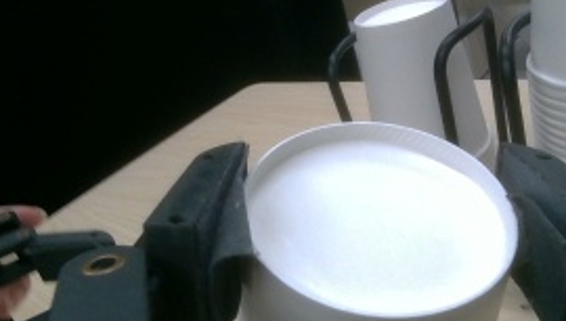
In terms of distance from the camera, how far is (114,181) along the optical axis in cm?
55.5

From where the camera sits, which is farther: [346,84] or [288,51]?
[288,51]

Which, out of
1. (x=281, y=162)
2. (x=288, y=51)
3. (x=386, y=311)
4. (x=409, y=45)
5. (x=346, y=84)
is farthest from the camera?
(x=288, y=51)

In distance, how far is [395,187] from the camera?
9.2 cm

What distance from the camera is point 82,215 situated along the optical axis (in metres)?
0.505

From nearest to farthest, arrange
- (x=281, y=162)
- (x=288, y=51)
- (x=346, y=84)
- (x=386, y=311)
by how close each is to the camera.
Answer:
(x=386, y=311) < (x=281, y=162) < (x=346, y=84) < (x=288, y=51)

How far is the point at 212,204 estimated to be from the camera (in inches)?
3.02

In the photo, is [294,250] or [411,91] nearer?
[294,250]

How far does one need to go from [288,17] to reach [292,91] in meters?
0.981

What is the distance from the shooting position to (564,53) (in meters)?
0.181

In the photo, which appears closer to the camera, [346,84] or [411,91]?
[411,91]

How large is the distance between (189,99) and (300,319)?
53.21 inches

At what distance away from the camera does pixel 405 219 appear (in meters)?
0.086

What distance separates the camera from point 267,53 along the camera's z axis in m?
1.556

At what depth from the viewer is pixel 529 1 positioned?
1.447 metres

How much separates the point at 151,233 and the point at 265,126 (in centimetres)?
48.6

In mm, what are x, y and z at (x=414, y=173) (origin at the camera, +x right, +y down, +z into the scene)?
(28, 3, 94)

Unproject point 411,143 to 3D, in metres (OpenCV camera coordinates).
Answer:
(0.030, -0.004, 0.102)

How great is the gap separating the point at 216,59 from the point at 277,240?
4.600 feet

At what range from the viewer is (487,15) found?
0.775ft

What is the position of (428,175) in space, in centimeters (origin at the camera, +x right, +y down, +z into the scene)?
(3.1, 0.3, 9.4)

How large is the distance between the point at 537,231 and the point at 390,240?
2.6cm

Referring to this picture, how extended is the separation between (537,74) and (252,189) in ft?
0.565
